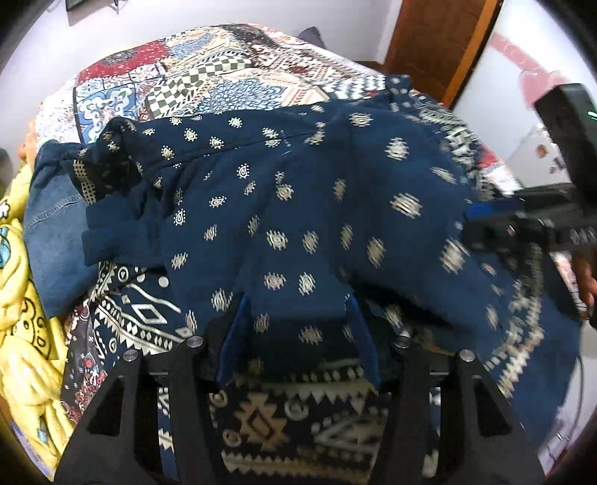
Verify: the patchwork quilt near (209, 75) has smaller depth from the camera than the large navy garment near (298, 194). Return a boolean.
false

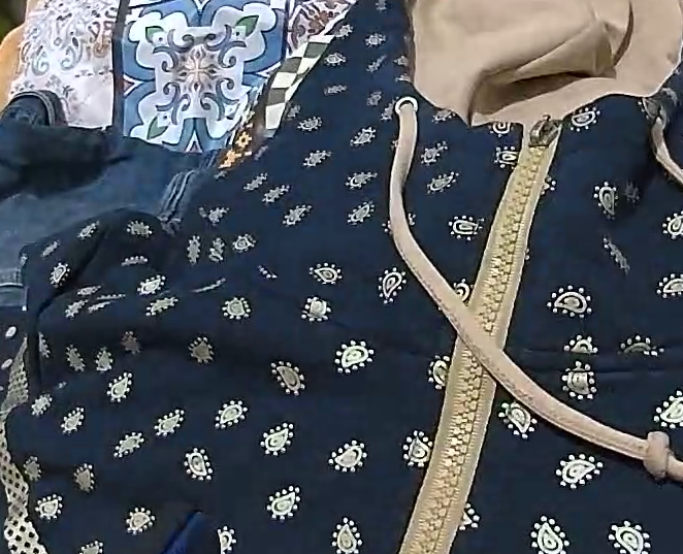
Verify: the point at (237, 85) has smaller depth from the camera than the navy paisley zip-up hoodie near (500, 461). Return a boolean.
false

